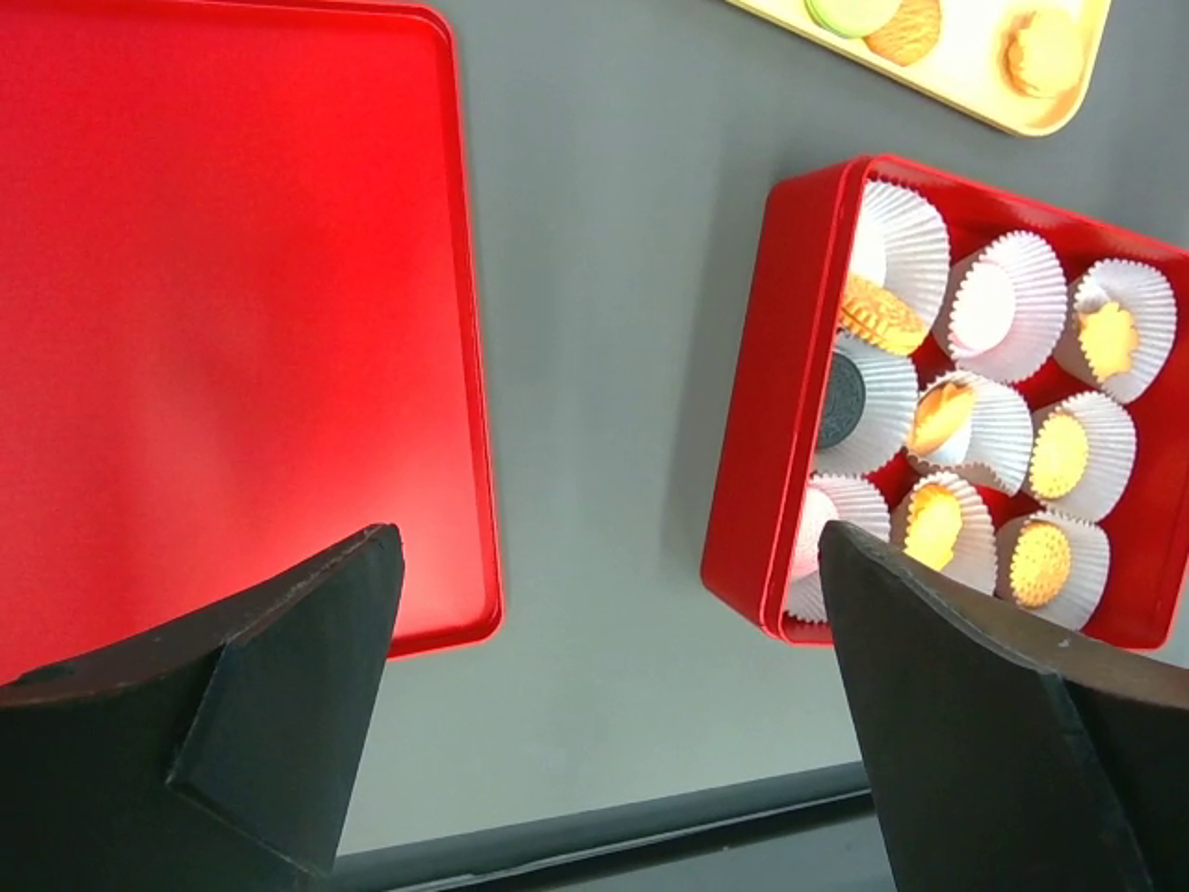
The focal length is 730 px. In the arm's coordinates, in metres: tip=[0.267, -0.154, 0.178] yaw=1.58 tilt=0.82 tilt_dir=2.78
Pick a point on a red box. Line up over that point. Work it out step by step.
Red box: pixel (810, 212)
Going straight down, the gripper lands at: (471, 451)
Gap right in the picture ~ 0.135 m
Gap up in the picture ~ 0.098 m
Picture right, in the arm's axes = (cos(yaw), sin(yaw)) = (cos(1.58), sin(1.58)) = (-0.009, 1.000)
Picture up, in the arm's axes = (-sin(yaw), cos(yaw)) = (-1.000, -0.009)
Move = gap right * picture right + gap up * picture up = 0.135 * (-0.009, 1.000) + 0.098 * (-1.000, -0.009) = (-0.099, 0.134) m
Goal = tip + move = (0.267, -0.154) + (-0.099, 0.134) = (0.168, -0.020) m
Distance to move = sqrt((-0.099)**2 + 0.134**2) = 0.167 m
Lined up to begin with (within 0.02 m)? 0.167 >= 0.02, so no
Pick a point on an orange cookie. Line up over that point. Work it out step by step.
Orange cookie: pixel (911, 36)
Going straight down, the gripper lands at: (471, 451)
Gap right in the picture ~ 0.204 m
Gap up in the picture ~ 0.186 m
Picture right, in the arm's axes = (cos(yaw), sin(yaw)) = (cos(1.58), sin(1.58)) = (-0.009, 1.000)
Picture up, in the arm's axes = (-sin(yaw), cos(yaw)) = (-1.000, -0.009)
Move = gap right * picture right + gap up * picture up = 0.204 * (-0.009, 1.000) + 0.186 * (-1.000, -0.009) = (-0.188, 0.202) m
Goal = tip + move = (0.267, -0.154) + (-0.188, 0.202) = (0.079, 0.048) m
Distance to move = sqrt((-0.188)**2 + 0.202**2) = 0.276 m
Lined up to begin with (within 0.02 m)? 0.276 >= 0.02, so no
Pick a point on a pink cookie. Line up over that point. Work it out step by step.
Pink cookie: pixel (985, 305)
Going straight down, the gripper lands at: (471, 451)
Gap right in the picture ~ 0.260 m
Gap up in the picture ~ 0.065 m
Picture right, in the arm's axes = (cos(yaw), sin(yaw)) = (cos(1.58), sin(1.58)) = (-0.009, 1.000)
Picture up, in the arm's axes = (-sin(yaw), cos(yaw)) = (-1.000, -0.009)
Move = gap right * picture right + gap up * picture up = 0.260 * (-0.009, 1.000) + 0.065 * (-1.000, -0.009) = (-0.067, 0.259) m
Goal = tip + move = (0.267, -0.154) + (-0.067, 0.259) = (0.200, 0.105) m
Distance to move = sqrt((-0.067)**2 + 0.259**2) = 0.268 m
Lined up to begin with (within 0.02 m)? 0.268 >= 0.02, so no
